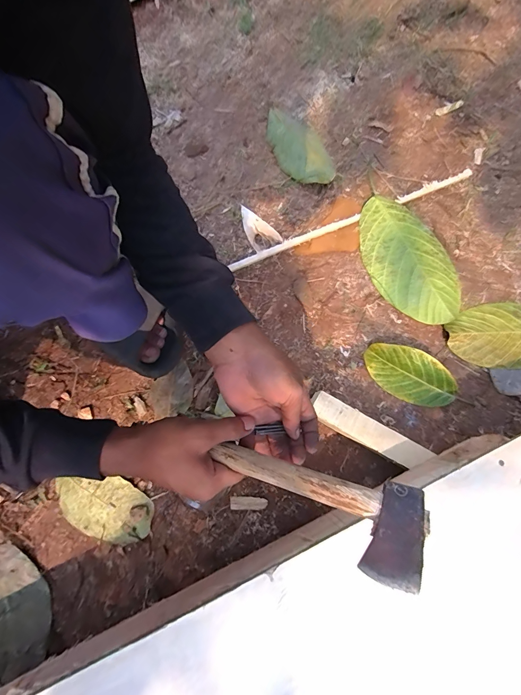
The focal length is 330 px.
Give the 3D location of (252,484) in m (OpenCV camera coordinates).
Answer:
(-0.012, 0.205, 0.494)

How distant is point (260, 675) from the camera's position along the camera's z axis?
1.071ft

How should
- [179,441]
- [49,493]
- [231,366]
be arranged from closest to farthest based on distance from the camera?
[179,441] < [231,366] < [49,493]

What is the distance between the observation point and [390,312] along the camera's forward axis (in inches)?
21.43

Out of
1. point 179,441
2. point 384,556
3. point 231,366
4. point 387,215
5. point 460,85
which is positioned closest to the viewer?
point 384,556

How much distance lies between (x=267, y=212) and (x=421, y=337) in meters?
0.338

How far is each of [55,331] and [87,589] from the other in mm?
382

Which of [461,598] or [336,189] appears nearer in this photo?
[461,598]

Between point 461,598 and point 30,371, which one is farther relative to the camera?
point 30,371

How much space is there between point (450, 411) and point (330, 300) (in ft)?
0.831

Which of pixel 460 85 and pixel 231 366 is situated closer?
pixel 231 366

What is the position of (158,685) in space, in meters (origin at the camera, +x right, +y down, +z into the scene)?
(-0.099, 0.328, 0.320)

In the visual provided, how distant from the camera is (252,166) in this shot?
60.7 centimetres

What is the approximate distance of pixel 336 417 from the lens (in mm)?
450

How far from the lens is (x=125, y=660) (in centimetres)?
32.5

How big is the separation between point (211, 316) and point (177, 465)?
144 millimetres

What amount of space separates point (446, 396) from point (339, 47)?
0.690 m

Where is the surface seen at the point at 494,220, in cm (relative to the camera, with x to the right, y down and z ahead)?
(41.3, -22.4, 58.1)

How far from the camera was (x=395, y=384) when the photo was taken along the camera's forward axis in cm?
51.3

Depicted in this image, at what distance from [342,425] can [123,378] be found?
13.47 inches

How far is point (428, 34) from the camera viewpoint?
26.15 inches

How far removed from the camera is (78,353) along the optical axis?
0.528 meters

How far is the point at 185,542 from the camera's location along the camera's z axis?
0.472m
